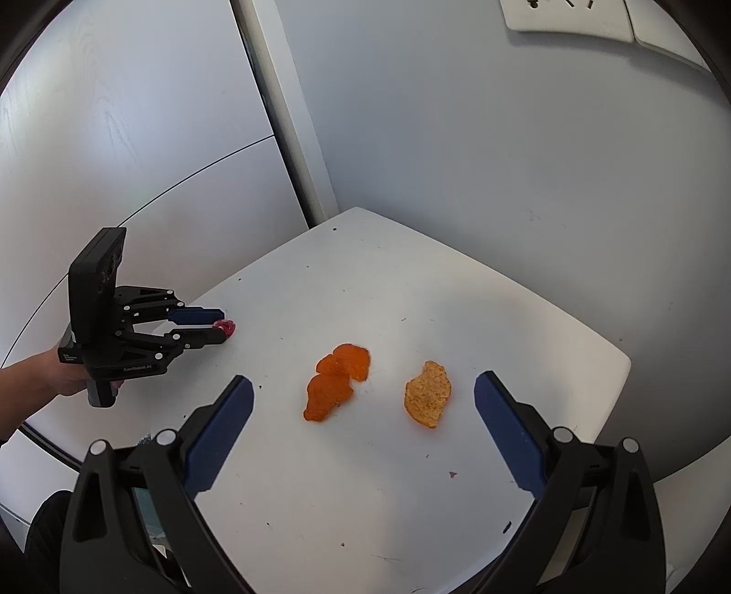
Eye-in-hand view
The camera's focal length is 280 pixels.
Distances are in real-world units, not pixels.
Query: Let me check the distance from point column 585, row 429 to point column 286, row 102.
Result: 47.1 cm
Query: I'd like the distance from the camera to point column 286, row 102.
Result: 30.4 cm
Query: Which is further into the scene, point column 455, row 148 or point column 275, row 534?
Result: Point column 455, row 148
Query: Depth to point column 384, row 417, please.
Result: 15.6 cm
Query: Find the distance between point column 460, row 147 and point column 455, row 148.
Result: 0.5 cm
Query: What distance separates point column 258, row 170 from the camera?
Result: 38.9 cm
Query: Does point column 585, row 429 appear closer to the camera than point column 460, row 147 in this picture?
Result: Yes
